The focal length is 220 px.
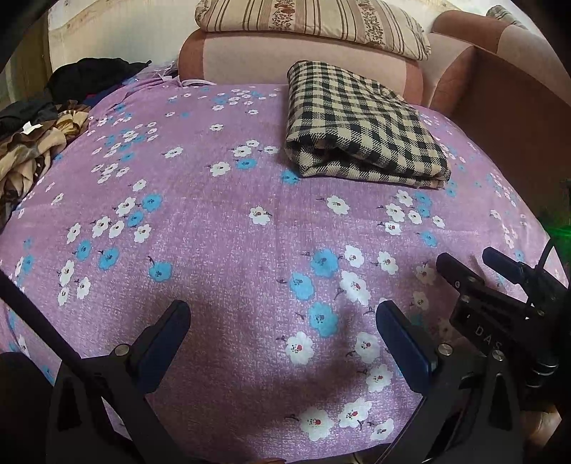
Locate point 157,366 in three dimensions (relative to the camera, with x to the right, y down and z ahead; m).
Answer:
(-0.050, 0.050, 0.066)

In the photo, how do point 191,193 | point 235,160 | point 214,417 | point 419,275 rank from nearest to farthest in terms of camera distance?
1. point 214,417
2. point 419,275
3. point 191,193
4. point 235,160

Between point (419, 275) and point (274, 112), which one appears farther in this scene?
point (274, 112)

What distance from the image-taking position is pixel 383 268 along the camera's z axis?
16.4 centimetres

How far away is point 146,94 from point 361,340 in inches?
27.01

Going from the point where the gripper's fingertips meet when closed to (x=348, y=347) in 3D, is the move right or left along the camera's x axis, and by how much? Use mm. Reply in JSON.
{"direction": "right", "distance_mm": 43}

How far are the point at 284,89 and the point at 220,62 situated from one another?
0.239 m

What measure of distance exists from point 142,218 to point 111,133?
308 millimetres

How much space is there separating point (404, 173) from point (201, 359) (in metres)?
0.272

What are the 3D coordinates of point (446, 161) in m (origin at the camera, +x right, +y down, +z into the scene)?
(0.214, -0.101, 0.216)

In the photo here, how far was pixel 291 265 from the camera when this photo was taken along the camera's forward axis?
0.162 m

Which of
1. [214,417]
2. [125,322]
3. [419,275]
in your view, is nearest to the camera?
[214,417]

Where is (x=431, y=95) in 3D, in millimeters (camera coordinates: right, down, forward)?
(536, -522, 531)

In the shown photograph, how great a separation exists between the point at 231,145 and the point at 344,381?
28.6 centimetres

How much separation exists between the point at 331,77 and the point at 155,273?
387mm

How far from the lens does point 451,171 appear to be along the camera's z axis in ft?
0.947

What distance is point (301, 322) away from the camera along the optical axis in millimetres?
137

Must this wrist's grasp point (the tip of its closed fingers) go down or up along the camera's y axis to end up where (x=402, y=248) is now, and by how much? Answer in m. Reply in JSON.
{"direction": "up", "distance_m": 0.026}

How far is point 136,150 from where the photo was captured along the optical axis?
26.0cm

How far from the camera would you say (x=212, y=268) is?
0.155 m

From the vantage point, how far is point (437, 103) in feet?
1.782

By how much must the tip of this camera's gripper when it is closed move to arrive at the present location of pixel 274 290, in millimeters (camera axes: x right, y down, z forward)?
(-6, 1, 18)

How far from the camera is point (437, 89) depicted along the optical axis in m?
0.500

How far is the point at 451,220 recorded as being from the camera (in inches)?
8.36

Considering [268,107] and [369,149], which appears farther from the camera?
[268,107]

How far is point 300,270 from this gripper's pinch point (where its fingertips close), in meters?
0.034

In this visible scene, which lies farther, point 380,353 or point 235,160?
point 235,160
